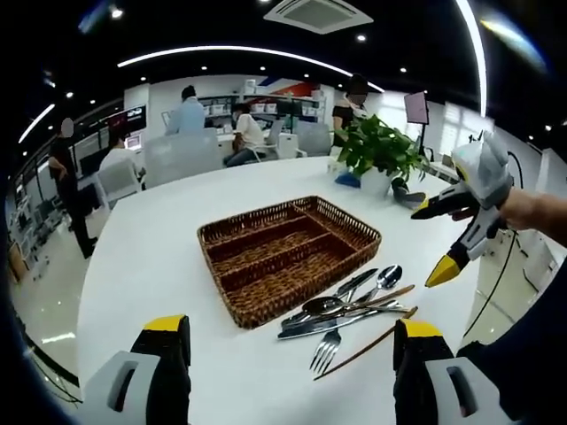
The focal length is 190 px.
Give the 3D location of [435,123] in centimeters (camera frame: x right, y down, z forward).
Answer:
(356.5, -263.6, 312.6)

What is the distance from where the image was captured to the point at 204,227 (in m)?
0.389

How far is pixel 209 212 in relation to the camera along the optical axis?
0.546 meters

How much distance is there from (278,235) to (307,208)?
16.4cm

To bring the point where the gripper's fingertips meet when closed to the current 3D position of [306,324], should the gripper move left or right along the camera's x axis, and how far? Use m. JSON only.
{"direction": "right", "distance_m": 0.023}

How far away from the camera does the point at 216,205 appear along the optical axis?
58.2cm

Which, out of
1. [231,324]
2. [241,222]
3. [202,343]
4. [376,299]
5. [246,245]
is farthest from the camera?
[241,222]

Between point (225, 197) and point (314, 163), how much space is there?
2.239ft

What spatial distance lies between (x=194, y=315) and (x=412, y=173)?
1634 millimetres

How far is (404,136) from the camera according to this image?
20.59 inches

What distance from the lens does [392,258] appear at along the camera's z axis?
402 millimetres

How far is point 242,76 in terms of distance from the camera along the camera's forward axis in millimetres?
3660

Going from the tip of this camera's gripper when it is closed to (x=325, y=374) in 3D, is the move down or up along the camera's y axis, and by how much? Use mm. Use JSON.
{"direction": "down", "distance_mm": 148}

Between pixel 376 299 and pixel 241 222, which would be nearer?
pixel 376 299

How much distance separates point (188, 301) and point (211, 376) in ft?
0.479

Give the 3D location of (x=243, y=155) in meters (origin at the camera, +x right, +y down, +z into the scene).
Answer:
(-0.625, -0.902, 2.135)

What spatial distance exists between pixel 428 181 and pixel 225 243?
4.787 feet

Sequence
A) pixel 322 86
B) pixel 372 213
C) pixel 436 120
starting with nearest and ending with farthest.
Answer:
pixel 372 213 < pixel 436 120 < pixel 322 86

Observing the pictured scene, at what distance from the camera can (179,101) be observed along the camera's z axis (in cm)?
333.3

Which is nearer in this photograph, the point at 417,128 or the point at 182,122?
the point at 182,122

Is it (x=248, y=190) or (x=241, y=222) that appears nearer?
(x=241, y=222)

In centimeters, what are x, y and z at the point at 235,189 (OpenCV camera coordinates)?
(-23.3, -15.6, 71.0)

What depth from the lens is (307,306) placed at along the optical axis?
0.290m

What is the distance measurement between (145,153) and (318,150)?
7.034 ft

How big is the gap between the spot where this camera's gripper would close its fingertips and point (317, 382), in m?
0.169

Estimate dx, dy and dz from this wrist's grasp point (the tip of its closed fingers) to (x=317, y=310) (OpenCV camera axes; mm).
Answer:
(41, 83, 157)

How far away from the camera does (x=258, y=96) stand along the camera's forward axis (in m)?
3.936
